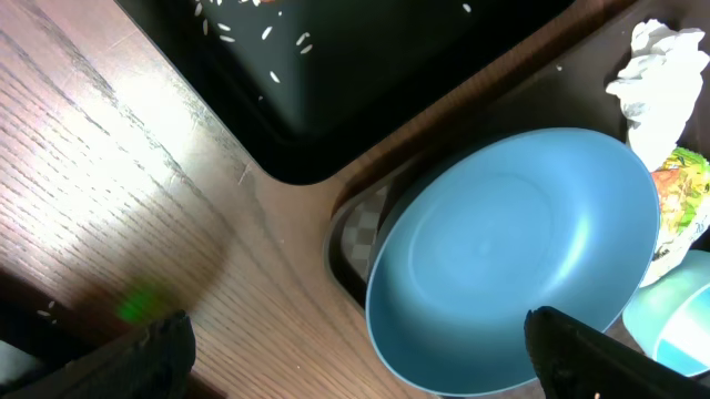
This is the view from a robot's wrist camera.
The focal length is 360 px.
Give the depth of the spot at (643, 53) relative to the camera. 0.223 m.
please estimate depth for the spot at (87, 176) 0.196 m.
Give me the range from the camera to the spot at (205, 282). 0.238 m.
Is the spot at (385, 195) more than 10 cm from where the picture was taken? Yep.
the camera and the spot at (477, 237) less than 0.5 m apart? Yep.
